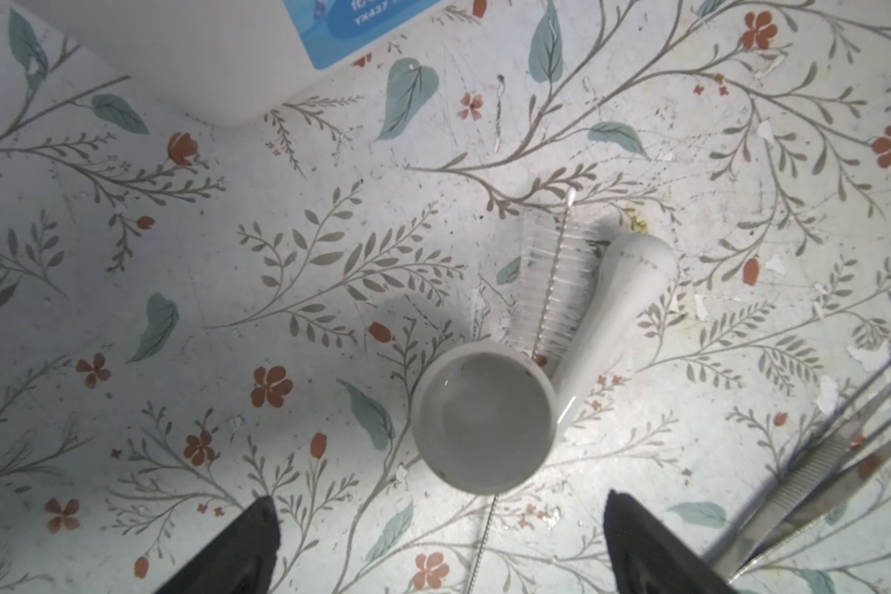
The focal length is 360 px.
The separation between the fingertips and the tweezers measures 169 millimeters.
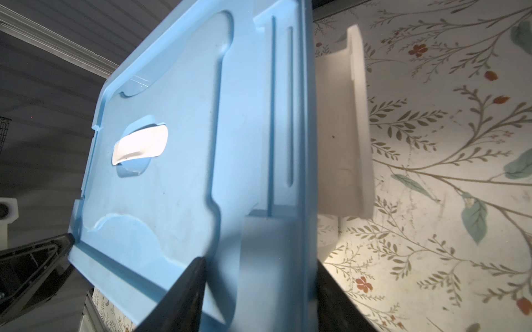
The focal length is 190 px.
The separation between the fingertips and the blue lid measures 108 millimeters.
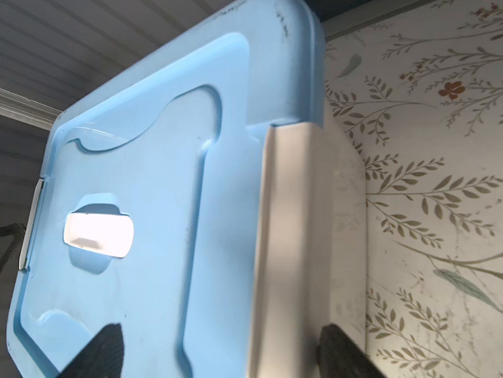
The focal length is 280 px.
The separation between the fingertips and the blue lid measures 110 millimeters.
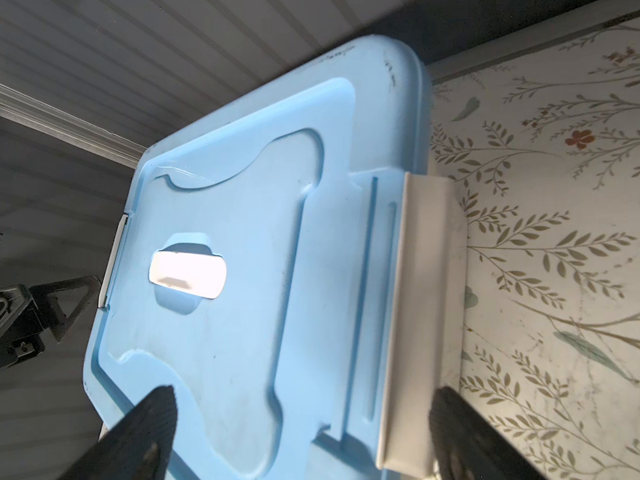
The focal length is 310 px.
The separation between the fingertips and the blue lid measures 107 millimeters.
